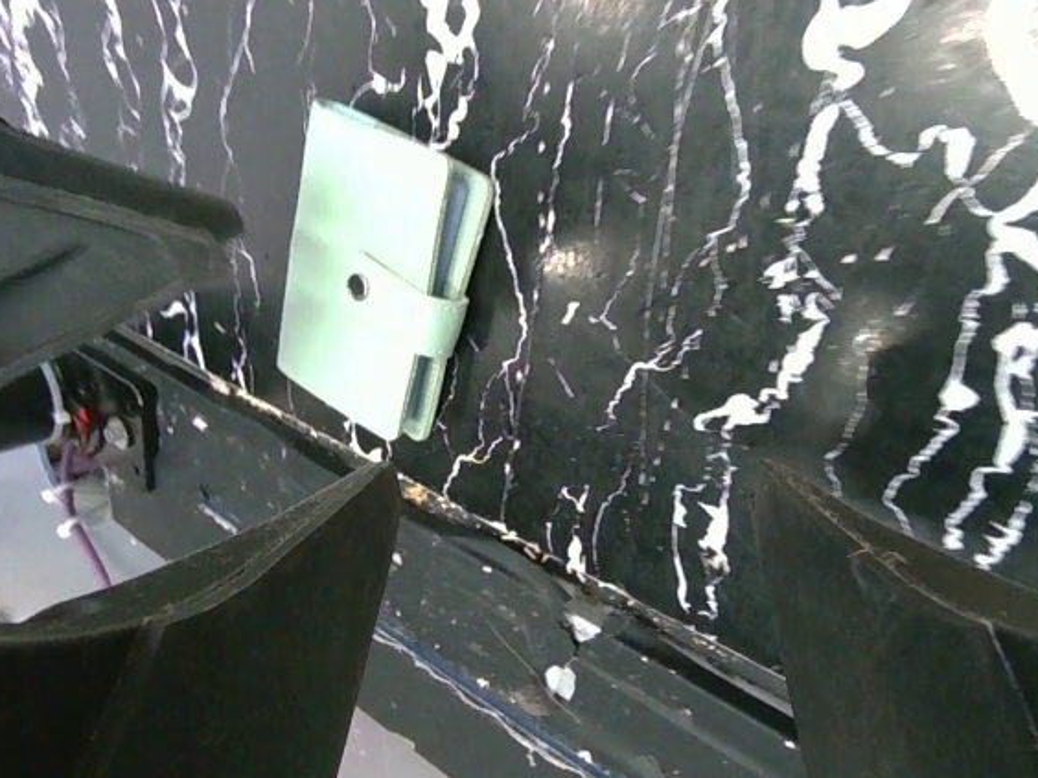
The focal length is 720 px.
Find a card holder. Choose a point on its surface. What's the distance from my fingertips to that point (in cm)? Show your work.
Where the fingertips would meet: pixel (573, 484), depth ≈ 14.9 cm
Card holder: pixel (389, 223), depth ≈ 24.3 cm
Ahead = object depth - fingertip depth = 24.3 - 14.9 = 9.4 cm
Right of the fingertips ≈ -6.3 cm
Down from the fingertips ≈ -7.5 cm
Distance = √(ahead² + right² + down²) = √(9.4² + (-6.3)² + (-7.5)²) = 13.6 cm
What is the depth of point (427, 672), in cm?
31.6
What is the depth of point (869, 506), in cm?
19.5
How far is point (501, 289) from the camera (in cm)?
24.5
